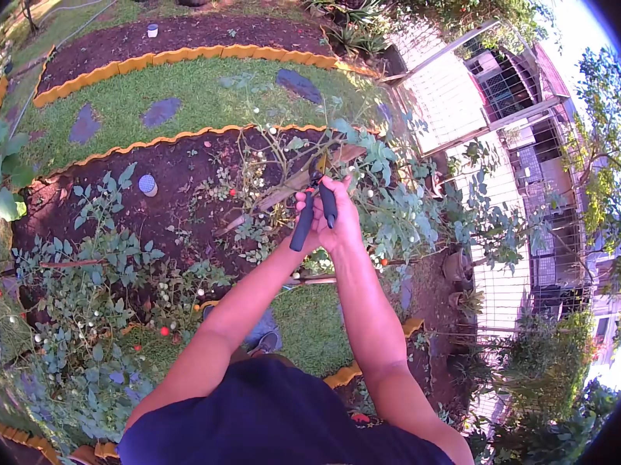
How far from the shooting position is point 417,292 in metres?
2.270

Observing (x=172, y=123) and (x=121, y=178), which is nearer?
(x=121, y=178)

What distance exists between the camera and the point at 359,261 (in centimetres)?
36.8

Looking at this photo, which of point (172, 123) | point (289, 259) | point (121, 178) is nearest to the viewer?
point (289, 259)

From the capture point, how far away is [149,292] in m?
1.055

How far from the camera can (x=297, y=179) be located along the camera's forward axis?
607mm

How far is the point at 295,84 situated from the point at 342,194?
77.53 inches

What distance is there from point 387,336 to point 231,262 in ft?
3.551

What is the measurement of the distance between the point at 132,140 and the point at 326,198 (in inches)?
60.43

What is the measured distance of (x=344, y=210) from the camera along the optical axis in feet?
1.220

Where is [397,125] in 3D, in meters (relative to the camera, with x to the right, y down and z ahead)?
(1.135, -1.375, 2.713)

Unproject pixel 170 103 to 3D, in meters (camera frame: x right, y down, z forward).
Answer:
(-0.987, -0.926, 1.296)

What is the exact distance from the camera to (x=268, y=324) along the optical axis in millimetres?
1443

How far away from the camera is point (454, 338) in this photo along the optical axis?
2.489 meters

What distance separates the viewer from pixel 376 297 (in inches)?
14.39

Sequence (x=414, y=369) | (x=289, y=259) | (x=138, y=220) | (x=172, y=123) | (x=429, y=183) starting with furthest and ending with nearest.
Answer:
(x=429, y=183)
(x=414, y=369)
(x=172, y=123)
(x=138, y=220)
(x=289, y=259)

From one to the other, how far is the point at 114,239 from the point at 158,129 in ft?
3.396

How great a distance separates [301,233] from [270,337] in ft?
4.030

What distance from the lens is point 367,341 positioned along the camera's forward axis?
36.6 cm

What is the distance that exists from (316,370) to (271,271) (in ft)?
4.847

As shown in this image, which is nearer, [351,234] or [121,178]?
[351,234]

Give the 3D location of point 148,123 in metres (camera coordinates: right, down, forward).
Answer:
(-1.089, -0.747, 1.217)

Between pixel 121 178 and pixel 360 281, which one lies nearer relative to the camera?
pixel 360 281
